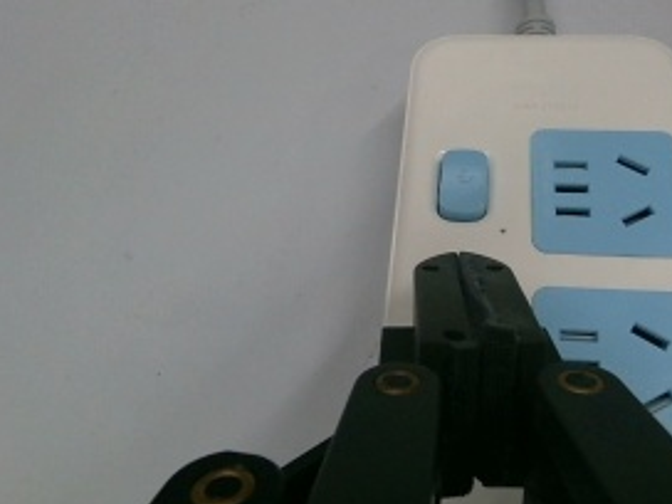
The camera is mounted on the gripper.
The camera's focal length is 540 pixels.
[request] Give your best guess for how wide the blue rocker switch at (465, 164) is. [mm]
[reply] About 11 millimetres.
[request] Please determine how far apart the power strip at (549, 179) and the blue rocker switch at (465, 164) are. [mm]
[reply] 20 millimetres or so.
